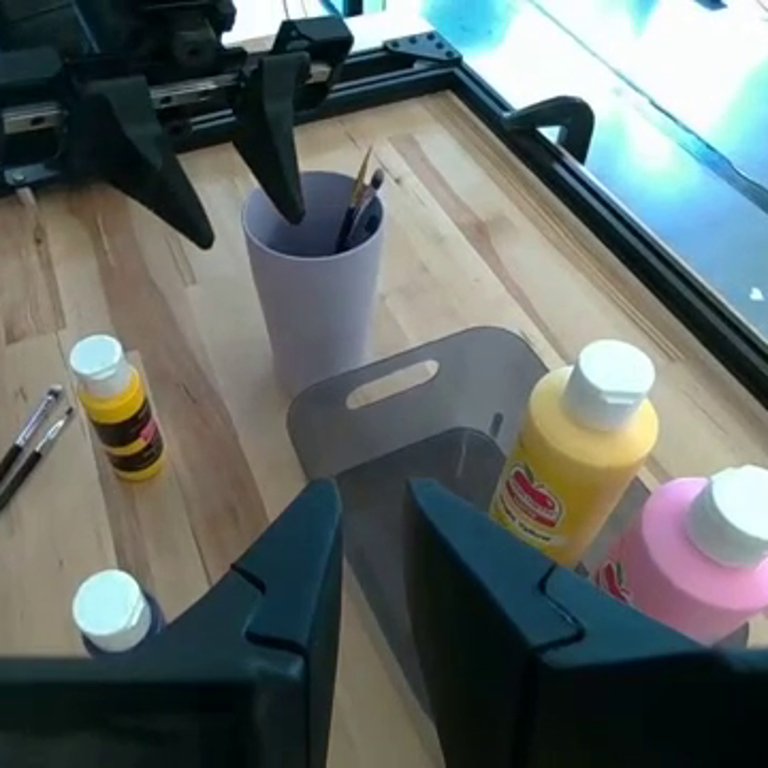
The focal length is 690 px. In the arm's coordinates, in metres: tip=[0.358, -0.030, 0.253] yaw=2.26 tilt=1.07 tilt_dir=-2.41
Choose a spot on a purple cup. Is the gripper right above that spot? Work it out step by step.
Purple cup: at (312, 280)
Going straight down, the gripper lands: below the picture
Error right in the picture ~ -0.023 m
Error up in the picture ~ 0.211 m
Picture right, in the arm's axes = (cos(yaw), sin(yaw)) = (cos(2.26), sin(2.26)) = (-0.636, 0.772)
Picture up, in the arm's axes = (-sin(yaw), cos(yaw)) = (-0.772, -0.636)
Move = error right * picture right + error up * picture up = -0.023 * (-0.636, 0.772) + 0.211 * (-0.772, -0.636) = (-0.148, -0.152) m
Target = tip + move = (0.358, -0.030) + (-0.148, -0.152) = (0.210, -0.182) m
Distance to move = sqrt((-0.148)**2 + (-0.152)**2) = 0.212 m
Lined up (within 0.02 m)? 0.212 >= 0.02, so no
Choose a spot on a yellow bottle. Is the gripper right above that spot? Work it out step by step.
Yellow bottle: at (587, 436)
Going straight down, the gripper lands: below the picture
Error right in the picture ~ 0.080 m
Error up in the picture ~ 0.094 m
Picture right, in the arm's axes = (cos(yaw), sin(yaw)) = (cos(2.26), sin(2.26)) = (-0.636, 0.772)
Picture up, in the arm's axes = (-sin(yaw), cos(yaw)) = (-0.772, -0.636)
Move = error right * picture right + error up * picture up = 0.080 * (-0.636, 0.772) + 0.094 * (-0.772, -0.636) = (-0.123, 0.002) m
Target = tip + move = (0.358, -0.030) + (-0.123, 0.002) = (0.235, -0.028) m
Distance to move = sqrt((-0.123)**2 + 0.002**2) = 0.123 m
Lined up (within 0.02 m)? 0.123 >= 0.02, so no
